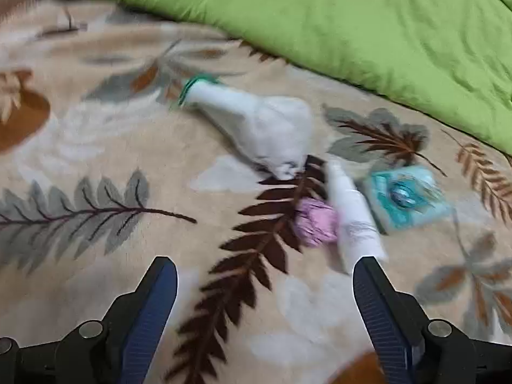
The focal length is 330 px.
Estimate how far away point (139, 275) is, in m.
0.173
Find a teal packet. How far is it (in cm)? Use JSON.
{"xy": [406, 197], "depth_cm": 26.6}
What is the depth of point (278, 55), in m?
0.409
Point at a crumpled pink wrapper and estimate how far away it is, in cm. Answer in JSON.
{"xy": [317, 222], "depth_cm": 22.1}
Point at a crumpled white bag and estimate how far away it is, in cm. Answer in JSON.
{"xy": [263, 127], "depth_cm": 23.1}
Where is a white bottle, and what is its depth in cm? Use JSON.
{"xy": [355, 219], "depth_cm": 22.6}
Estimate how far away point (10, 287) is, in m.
0.140
